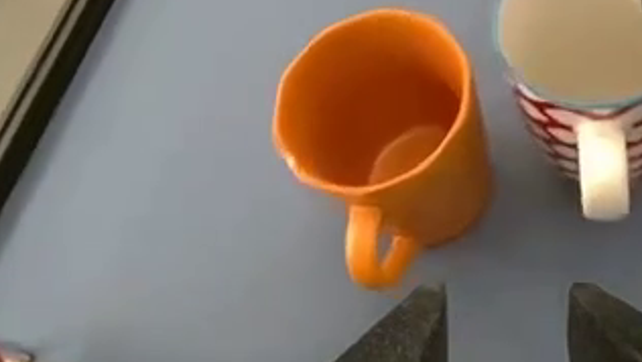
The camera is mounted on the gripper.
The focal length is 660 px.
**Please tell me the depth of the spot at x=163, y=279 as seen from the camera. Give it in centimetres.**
41.1 cm

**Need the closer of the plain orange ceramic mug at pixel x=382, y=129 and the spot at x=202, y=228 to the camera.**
The plain orange ceramic mug at pixel x=382, y=129

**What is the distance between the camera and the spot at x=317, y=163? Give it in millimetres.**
318 mm

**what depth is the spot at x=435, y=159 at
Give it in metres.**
0.263 m

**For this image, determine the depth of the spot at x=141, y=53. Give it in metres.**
0.494 m

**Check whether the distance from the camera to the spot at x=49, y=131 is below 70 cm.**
Yes

